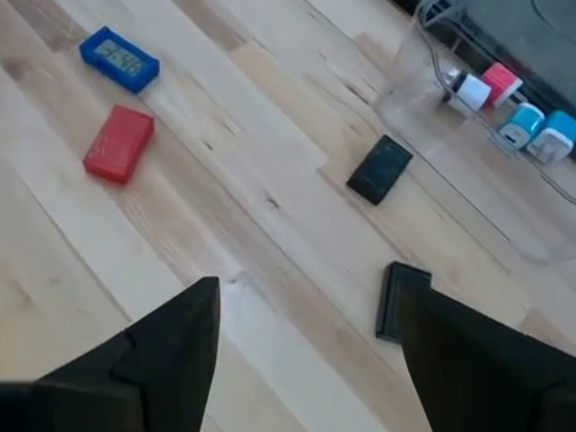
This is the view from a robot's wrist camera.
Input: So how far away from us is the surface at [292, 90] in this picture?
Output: The surface at [292, 90] sits about 17 in away.
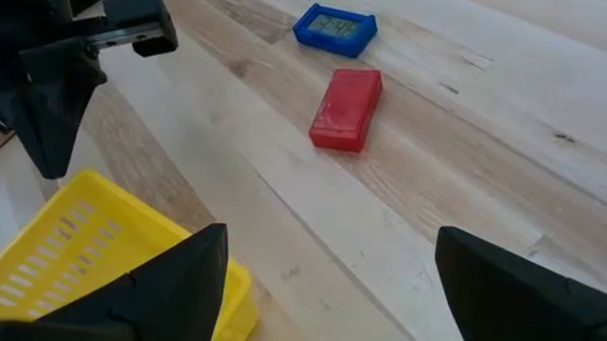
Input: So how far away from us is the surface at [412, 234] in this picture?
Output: The surface at [412, 234] sits about 9 in away.
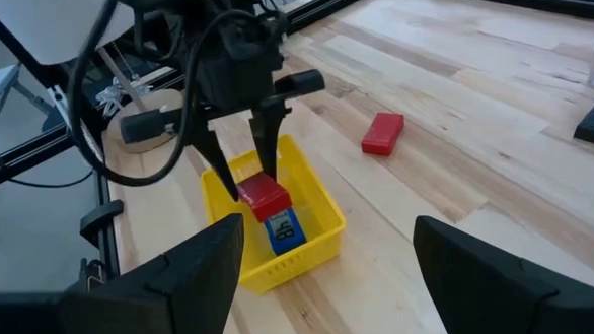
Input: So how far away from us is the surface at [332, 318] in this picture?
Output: The surface at [332, 318] sits about 11 in away.
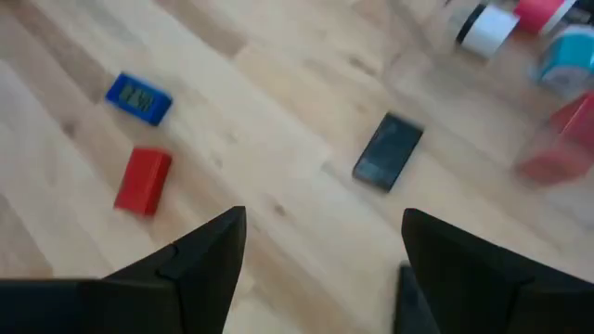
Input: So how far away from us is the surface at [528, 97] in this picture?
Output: The surface at [528, 97] sits about 10 in away.
